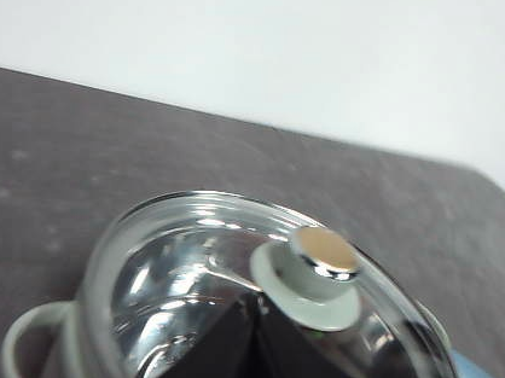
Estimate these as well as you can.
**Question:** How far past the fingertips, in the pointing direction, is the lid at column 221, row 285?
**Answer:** around 24.7 centimetres

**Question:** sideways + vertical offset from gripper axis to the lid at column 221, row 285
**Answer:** left 2.4 centimetres; down 13.2 centimetres

